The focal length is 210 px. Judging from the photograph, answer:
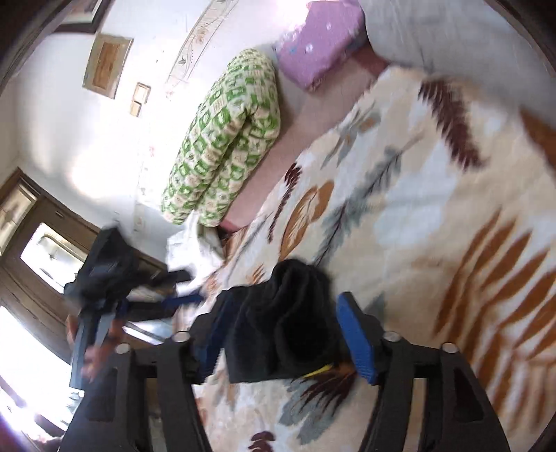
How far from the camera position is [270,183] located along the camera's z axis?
598 millimetres

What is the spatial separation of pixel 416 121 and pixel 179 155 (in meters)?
0.539

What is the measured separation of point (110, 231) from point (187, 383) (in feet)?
0.815

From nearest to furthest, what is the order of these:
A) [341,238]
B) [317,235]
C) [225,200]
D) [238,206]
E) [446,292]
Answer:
[446,292], [341,238], [317,235], [225,200], [238,206]

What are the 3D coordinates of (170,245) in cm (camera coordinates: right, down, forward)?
(-56.5, 3.0, 96.3)

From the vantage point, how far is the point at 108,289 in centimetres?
16.9

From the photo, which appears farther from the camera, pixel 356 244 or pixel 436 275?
pixel 356 244

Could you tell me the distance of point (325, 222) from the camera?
1.039 feet

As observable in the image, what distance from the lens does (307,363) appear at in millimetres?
177

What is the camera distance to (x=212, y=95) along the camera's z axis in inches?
15.70

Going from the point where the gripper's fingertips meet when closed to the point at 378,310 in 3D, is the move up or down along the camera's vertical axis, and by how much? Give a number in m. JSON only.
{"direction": "down", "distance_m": 0.028}

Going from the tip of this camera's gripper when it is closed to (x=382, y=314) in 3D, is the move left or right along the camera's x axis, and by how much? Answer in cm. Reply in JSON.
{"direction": "right", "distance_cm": 8.6}

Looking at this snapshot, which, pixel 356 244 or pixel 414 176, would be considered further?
pixel 356 244

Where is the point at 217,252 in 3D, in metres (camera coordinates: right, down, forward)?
(-0.234, 0.047, 0.722)

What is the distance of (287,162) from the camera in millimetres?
547

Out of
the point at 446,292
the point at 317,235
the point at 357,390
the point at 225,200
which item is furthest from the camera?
the point at 225,200

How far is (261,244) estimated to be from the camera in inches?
19.84

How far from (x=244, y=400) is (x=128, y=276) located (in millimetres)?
258

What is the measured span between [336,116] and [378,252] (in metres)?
0.386

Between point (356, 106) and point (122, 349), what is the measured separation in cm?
53.7

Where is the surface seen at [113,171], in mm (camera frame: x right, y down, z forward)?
(-983, -389, 893)

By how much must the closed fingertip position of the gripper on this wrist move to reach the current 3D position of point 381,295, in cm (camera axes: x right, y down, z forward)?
(8.9, 1.6, 5.0)

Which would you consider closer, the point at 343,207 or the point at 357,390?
the point at 357,390

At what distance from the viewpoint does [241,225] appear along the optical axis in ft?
2.409

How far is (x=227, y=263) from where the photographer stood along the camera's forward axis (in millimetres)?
691

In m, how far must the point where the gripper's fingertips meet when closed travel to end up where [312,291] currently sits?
0.109

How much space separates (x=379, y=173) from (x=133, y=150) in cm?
110.1
